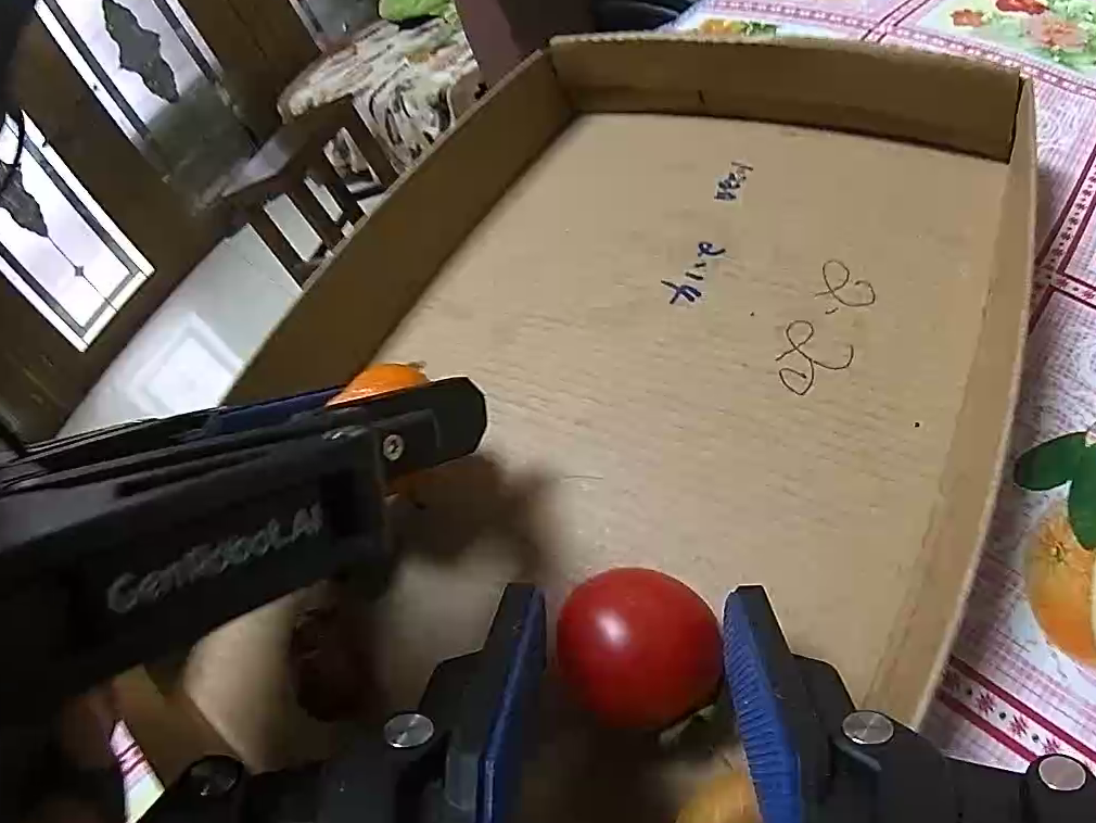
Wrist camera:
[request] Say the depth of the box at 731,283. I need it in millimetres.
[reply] 199 millimetres
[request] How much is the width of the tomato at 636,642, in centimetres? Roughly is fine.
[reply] 3 centimetres
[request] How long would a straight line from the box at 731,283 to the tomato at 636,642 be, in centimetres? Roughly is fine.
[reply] 13 centimetres
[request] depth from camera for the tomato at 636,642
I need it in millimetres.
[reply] 105 millimetres
